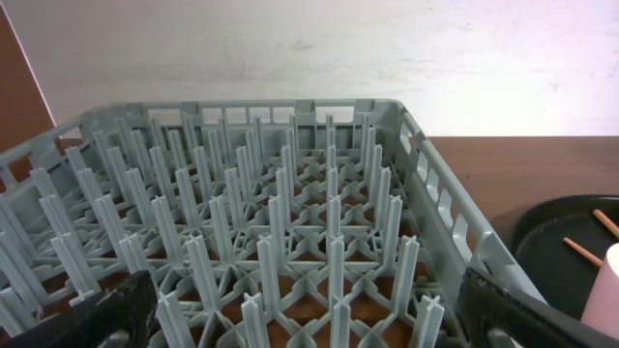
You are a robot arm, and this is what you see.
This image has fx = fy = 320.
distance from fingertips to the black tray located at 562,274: 33.6 centimeters
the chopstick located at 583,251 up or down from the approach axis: Down
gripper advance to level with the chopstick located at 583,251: 18.7 centimeters
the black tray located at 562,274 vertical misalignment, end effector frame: Down by 15.2 centimeters
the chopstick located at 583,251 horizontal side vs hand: Right
